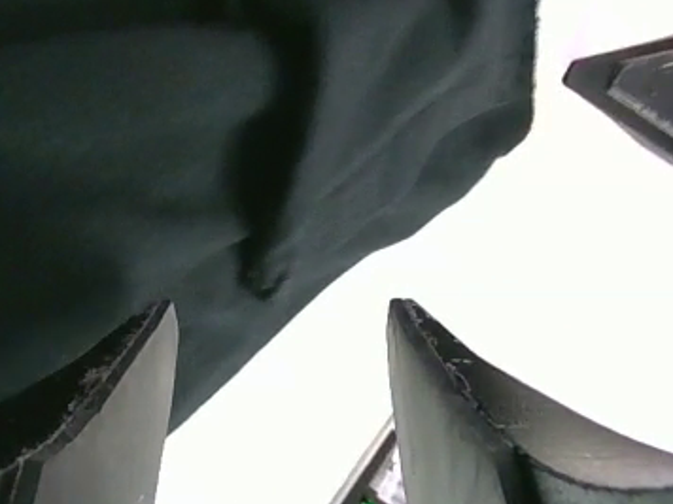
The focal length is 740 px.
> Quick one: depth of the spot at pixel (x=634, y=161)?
I'd say 72.7 centimeters.
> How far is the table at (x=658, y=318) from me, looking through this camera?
I'd say 77.9 centimeters.
